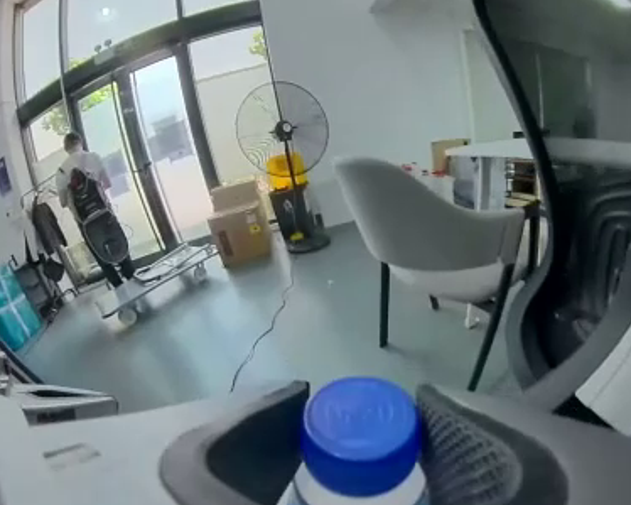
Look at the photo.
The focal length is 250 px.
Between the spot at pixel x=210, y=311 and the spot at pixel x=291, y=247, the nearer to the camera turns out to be the spot at pixel x=210, y=311.
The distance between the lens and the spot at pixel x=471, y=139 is 10 feet.
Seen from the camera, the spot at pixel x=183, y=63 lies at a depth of 8 feet.
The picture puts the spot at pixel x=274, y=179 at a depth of 9 feet.
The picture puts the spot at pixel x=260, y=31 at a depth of 8 feet.
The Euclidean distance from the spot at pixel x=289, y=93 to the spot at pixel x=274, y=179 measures 3 feet.
